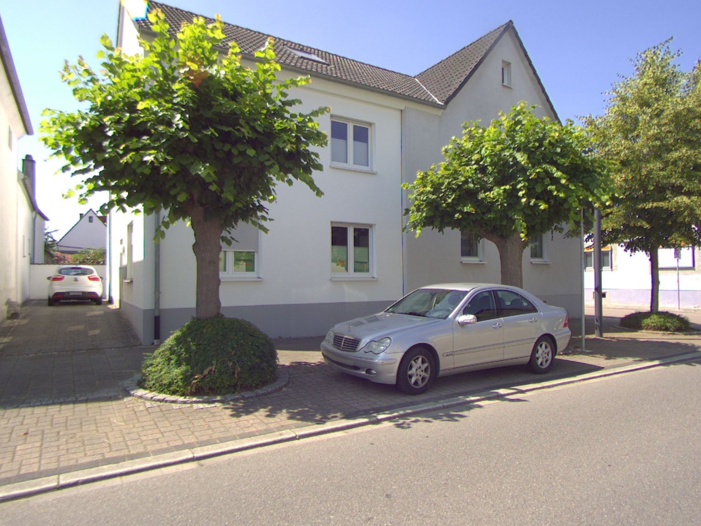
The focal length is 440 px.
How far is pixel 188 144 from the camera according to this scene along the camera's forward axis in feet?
18.6

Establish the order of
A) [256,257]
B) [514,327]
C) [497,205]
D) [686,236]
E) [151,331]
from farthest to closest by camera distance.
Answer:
[686,236] → [256,257] → [497,205] → [151,331] → [514,327]

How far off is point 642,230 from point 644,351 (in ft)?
19.1

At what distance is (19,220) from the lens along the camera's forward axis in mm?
15110

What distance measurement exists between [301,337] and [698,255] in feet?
79.8

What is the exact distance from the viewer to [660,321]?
13.4 meters

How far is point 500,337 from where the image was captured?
6.85 metres

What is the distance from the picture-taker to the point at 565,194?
9.19 meters

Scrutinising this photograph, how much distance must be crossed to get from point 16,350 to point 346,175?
26.5 ft

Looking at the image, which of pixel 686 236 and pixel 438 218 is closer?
pixel 438 218

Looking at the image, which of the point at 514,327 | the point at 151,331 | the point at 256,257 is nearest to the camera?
the point at 514,327

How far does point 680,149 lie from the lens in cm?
1228

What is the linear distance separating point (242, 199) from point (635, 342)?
31.3 feet

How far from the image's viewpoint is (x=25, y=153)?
77.2 ft

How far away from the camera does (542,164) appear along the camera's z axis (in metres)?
8.91

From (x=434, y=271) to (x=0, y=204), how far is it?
11820 millimetres

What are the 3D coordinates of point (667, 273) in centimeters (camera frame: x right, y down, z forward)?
(1765, 59, 2559)

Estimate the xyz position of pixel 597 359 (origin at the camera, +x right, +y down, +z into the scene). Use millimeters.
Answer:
(4538, 1703, 8368)

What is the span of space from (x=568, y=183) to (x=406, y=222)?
4.56 m

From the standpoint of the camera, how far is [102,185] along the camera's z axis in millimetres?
5704

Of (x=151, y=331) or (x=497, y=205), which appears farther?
(x=497, y=205)

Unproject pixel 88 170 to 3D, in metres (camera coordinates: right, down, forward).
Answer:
(-3.59, -1.22, 5.84)

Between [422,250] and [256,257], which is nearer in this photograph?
[256,257]
